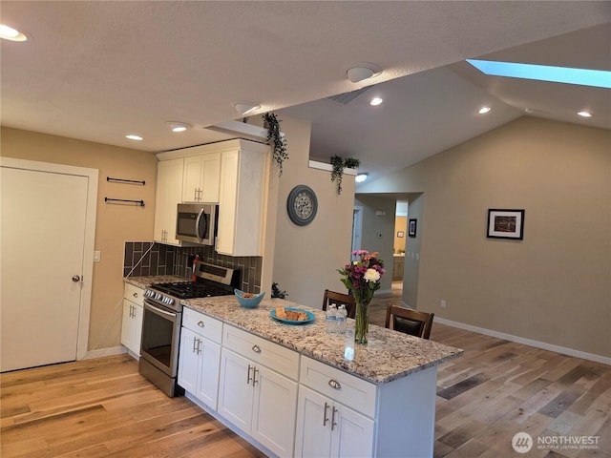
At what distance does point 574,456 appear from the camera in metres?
2.81

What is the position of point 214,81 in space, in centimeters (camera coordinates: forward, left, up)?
(207, 49, 79)

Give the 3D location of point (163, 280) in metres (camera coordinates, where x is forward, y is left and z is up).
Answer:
(4.21, 1.55, -0.56)

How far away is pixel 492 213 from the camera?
6.17 m

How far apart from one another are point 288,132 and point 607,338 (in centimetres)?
490

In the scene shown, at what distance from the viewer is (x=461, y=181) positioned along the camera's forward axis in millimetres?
6609

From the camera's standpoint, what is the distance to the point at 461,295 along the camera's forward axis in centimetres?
653

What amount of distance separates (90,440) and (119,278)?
195 centimetres

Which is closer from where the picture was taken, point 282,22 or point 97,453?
point 282,22

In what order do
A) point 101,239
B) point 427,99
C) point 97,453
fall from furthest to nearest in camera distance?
point 427,99 → point 101,239 → point 97,453

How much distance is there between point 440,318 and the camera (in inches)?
269

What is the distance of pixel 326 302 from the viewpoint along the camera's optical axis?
10.9 feet

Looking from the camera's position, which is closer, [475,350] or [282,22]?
[282,22]

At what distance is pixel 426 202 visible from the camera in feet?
23.4

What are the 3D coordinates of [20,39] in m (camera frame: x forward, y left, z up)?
(1.69, 1.25, 0.83)

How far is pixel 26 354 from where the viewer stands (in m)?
3.70

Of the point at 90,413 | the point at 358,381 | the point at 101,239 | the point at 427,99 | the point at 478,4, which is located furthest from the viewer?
the point at 427,99

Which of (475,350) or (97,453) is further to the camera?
(475,350)

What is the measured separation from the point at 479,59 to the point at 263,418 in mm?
4100

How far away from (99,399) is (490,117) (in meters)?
6.13

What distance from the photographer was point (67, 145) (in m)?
3.85

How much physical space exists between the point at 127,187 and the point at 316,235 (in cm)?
236

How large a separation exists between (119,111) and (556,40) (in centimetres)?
324
